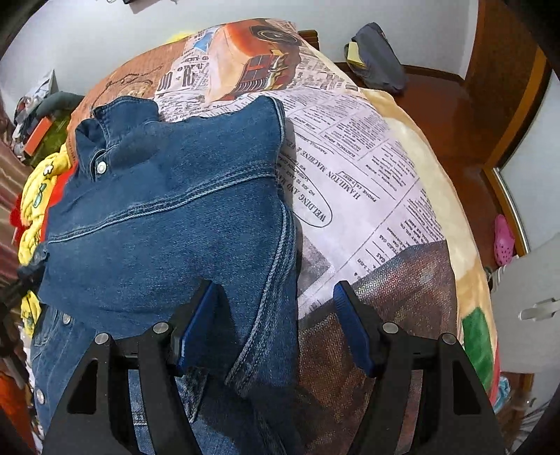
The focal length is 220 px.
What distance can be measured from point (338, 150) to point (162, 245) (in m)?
0.151

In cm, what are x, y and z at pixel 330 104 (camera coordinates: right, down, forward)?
(6.5, -14.3, 20.9)

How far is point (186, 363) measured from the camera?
2.45 inches

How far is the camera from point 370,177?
14.8 centimetres

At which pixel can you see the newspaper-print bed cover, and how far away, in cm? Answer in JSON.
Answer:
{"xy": [368, 174], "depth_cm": 14.9}

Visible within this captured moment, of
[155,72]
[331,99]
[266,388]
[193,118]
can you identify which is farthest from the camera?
[155,72]

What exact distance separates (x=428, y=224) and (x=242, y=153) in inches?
5.64

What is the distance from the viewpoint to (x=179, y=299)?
0.371 ft

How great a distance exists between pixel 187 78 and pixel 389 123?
385 millimetres

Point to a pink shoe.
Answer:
(504, 241)

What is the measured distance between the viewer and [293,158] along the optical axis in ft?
0.563

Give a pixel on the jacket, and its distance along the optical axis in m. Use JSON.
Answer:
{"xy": [157, 228], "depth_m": 0.133}

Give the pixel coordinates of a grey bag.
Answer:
(378, 56)

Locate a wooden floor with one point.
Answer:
[455, 116]

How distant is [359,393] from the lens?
91mm

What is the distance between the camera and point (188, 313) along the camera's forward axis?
0.082 metres

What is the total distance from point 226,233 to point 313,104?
0.185 meters

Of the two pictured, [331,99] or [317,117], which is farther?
[331,99]

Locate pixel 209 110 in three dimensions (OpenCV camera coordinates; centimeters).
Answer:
(-7.7, -14.7, 22.6)

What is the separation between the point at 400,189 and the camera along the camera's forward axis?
14.1 centimetres

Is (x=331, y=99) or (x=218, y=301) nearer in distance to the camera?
(x=218, y=301)

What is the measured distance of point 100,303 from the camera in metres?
0.113
